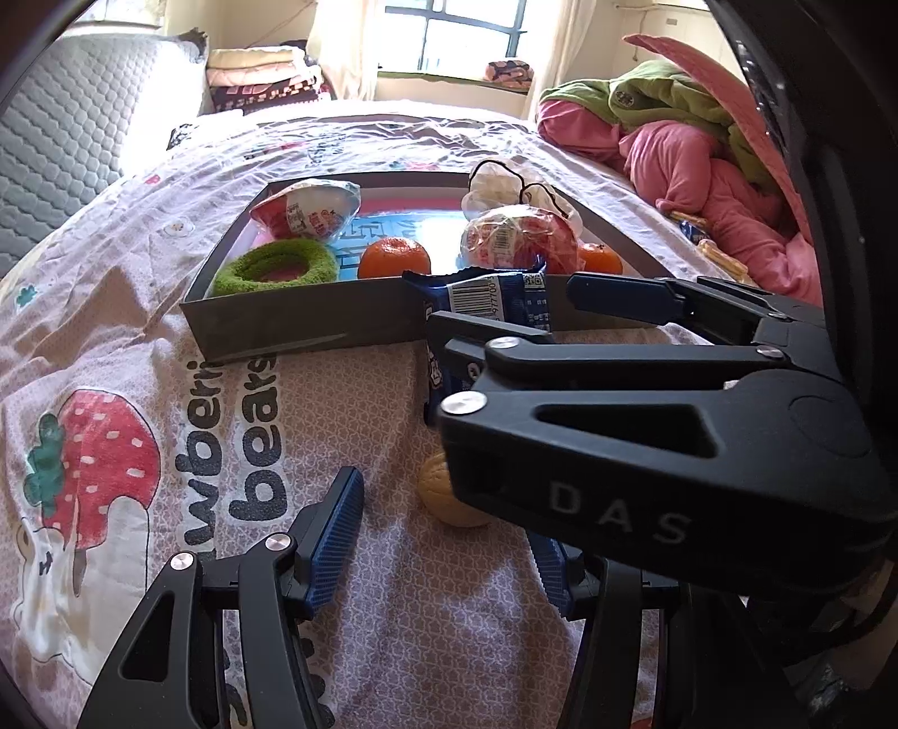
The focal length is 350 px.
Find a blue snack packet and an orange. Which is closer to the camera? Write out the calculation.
Blue snack packet: pixel (512, 297), depth ≈ 13.8 cm
Orange: pixel (388, 257), depth ≈ 16.2 cm
Compare the depths: 13.8 < 16.2
Closer: blue snack packet
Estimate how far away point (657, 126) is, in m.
0.499
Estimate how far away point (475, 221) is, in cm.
19.1
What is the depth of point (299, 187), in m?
0.188
